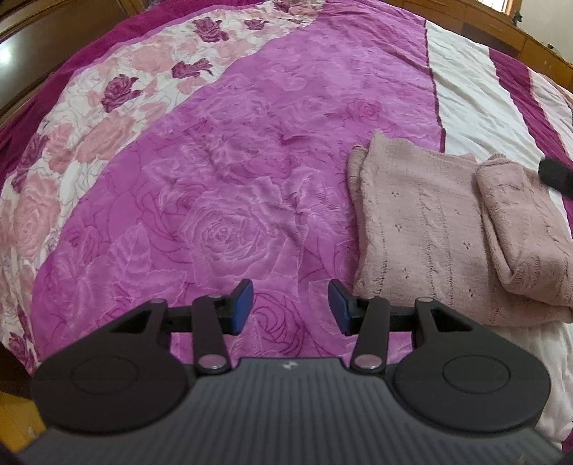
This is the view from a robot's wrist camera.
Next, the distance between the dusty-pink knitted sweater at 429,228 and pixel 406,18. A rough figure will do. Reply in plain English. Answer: Somewhere around 106 centimetres.
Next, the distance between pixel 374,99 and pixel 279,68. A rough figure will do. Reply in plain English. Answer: Somewhere around 20 centimetres.
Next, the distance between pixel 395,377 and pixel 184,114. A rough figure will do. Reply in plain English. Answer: Somewhere around 41 centimetres.
